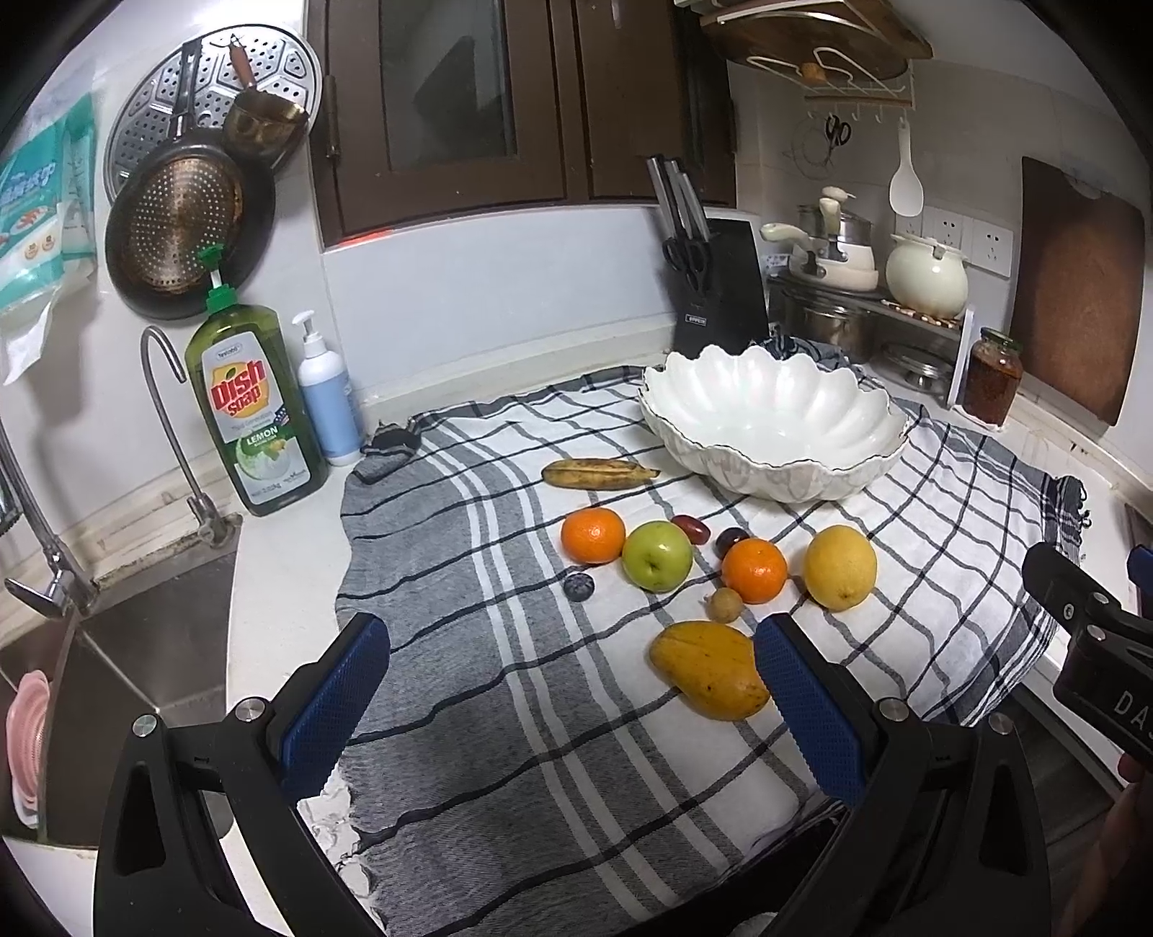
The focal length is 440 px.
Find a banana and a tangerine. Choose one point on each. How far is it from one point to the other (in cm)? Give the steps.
Banana: at (570, 473), depth: about 39.8 cm
Tangerine: at (590, 532), depth: about 30.9 cm
Difference in the image plane: about 4.7 cm
Depth difference = 39.8 - 30.9 = 8.9 cm
Total distance = sqrt(difference in the image plane^2 + depth difference^2) = sqrt(4.7^2 + 8.9^2) = 10.1 cm
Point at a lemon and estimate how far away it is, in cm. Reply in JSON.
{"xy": [838, 561], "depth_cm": 24.8}
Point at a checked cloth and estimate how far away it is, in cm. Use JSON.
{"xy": [530, 782], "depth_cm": 19.5}
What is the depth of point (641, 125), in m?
0.56
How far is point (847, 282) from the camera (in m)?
0.59
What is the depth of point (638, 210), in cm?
58.2
